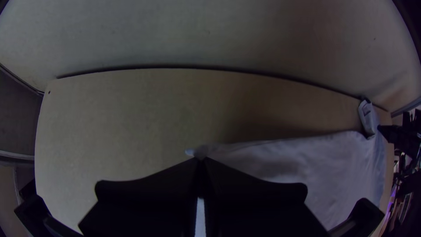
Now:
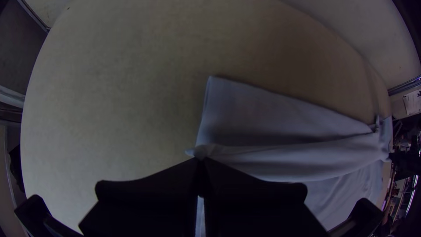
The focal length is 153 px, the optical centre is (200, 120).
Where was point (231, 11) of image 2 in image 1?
[212, 125]
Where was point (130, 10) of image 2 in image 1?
[104, 127]
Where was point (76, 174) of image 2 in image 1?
out of view
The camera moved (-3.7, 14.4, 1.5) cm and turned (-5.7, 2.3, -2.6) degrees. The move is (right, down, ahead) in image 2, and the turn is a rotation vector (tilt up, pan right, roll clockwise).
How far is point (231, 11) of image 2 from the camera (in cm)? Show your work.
In image 1: (212, 125)
Lens distortion: too large to triangulate
Depth ≈ 17.2 cm
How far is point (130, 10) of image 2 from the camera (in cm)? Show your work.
In image 1: (104, 127)
Lens distortion: too large to triangulate
Depth ≈ 15.6 cm
